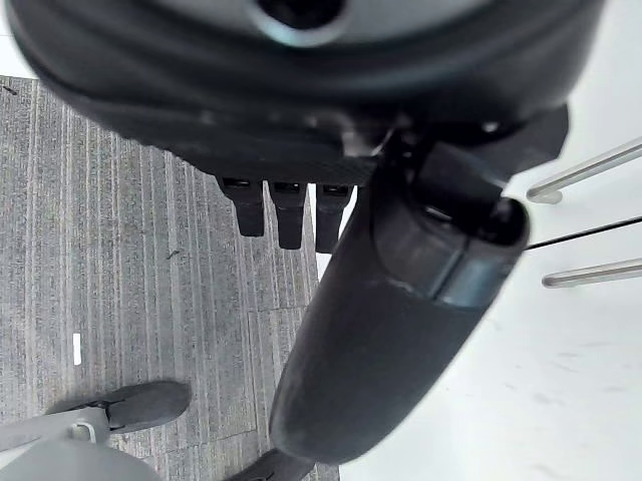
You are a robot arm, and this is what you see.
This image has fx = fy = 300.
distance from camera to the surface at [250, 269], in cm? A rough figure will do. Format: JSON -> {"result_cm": 63}
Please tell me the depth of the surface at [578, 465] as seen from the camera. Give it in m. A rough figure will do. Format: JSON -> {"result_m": 0.21}
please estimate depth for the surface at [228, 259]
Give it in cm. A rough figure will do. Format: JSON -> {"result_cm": 61}
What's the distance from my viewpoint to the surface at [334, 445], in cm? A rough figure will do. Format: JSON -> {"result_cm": 8}
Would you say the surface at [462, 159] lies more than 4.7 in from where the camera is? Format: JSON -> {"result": false}
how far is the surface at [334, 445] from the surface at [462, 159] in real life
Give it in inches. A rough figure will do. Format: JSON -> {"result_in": 3}
